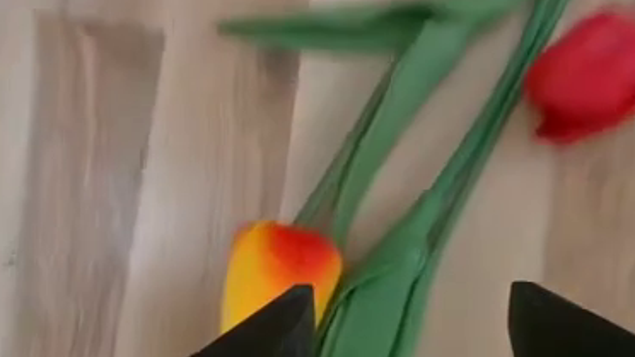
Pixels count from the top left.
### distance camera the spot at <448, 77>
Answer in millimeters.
183 mm

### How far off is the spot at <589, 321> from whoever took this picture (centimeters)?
8 cm

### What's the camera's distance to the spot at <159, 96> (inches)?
7 in

